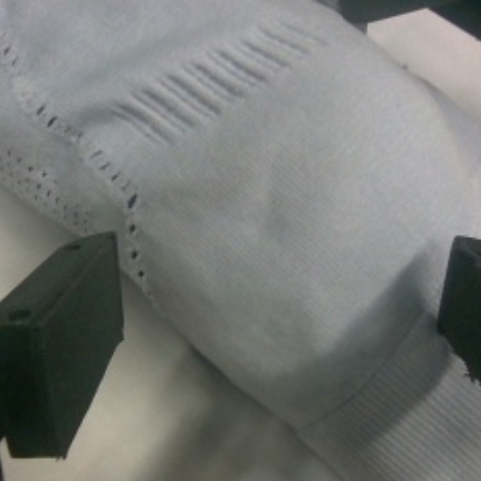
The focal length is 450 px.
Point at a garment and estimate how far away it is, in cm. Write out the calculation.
Position in the image: (209, 126)
Edge pixels: (162, 309), (380, 53)
Apparent size = sqrt((380 - 162)^2 + (309 - 53)^2) = 336 px
Real size ≈ 9.9 cm
Depth = focal length * real size / apparent size = 450 * 9.9 / 336 = 13.3 cm
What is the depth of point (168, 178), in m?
0.122
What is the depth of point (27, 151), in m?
0.131
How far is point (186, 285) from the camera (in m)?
0.122
